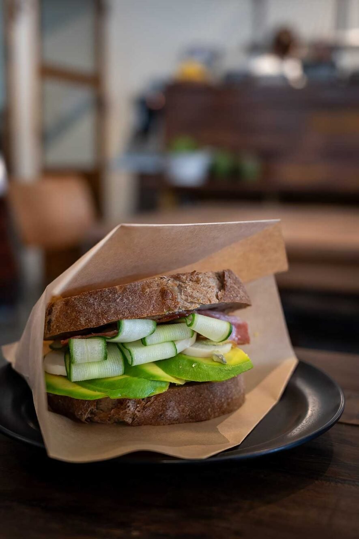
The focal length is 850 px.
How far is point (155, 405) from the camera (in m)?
0.52
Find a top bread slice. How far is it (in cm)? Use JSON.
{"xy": [145, 300], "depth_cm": 50.8}
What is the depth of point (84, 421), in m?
0.52
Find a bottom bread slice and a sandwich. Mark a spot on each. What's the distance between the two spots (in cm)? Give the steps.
Bottom bread slice: at (158, 406), depth ≈ 52.2 cm
Sandwich: at (149, 350), depth ≈ 51.4 cm
Gap across the image ≈ 3.5 cm
Depth gap = 52.2 − 51.4 = 0.8 cm
Total distance = √(gap across the image² + depth gap²) = √(3.5² + 0.8²) = 3.6 cm
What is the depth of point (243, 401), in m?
0.56
